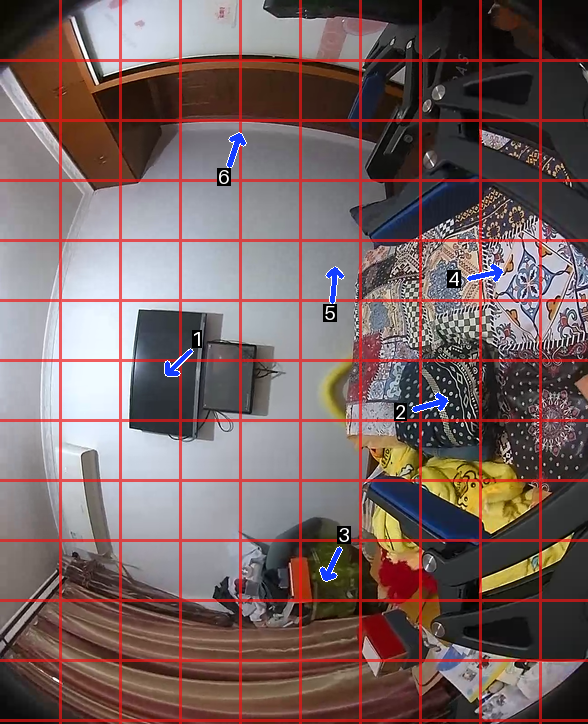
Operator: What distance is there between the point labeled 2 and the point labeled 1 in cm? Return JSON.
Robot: {"estimate_cm": 144}
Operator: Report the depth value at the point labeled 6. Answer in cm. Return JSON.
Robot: {"estimate_cm": 172}
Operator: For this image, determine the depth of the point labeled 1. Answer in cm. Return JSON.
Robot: {"estimate_cm": 149}
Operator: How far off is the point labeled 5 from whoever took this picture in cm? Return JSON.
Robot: {"estimate_cm": 173}
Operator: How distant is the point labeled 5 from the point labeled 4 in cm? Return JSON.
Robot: {"estimate_cm": 143}
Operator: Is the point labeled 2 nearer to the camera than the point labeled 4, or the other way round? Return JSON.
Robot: {"estimate": "point labeled 4"}
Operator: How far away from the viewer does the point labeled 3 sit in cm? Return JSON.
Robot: {"estimate_cm": 113}
